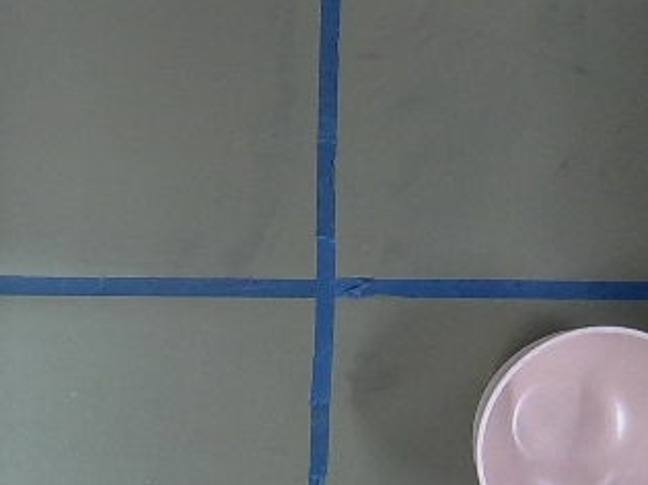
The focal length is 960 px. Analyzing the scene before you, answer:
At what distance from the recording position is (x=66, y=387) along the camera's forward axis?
489 millimetres

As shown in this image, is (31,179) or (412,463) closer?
(31,179)

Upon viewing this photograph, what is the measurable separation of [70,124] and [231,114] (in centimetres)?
8.3

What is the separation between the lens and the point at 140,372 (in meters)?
0.49

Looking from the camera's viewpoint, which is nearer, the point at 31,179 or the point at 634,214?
the point at 31,179

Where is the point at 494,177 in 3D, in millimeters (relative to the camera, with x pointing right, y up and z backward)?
(88, 33, -516)

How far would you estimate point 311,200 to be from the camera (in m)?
0.50

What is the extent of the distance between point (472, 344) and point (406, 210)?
0.263 ft

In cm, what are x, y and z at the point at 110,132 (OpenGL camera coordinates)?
(-11.0, 5.7, -48.8)

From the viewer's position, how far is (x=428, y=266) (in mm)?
513

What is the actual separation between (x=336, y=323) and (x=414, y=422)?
6.9 cm

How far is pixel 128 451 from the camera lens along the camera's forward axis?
0.49 m

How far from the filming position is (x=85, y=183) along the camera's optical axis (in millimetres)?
487

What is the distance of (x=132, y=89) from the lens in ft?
1.60

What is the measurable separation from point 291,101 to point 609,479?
262mm

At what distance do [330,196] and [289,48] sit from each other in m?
0.08

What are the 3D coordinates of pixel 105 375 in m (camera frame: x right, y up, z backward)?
(-0.115, -0.070, -0.492)

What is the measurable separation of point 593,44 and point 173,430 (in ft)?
0.97

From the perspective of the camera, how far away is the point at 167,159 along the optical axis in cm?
49.2

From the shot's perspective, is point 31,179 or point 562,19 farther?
point 562,19

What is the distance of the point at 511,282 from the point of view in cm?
52.0
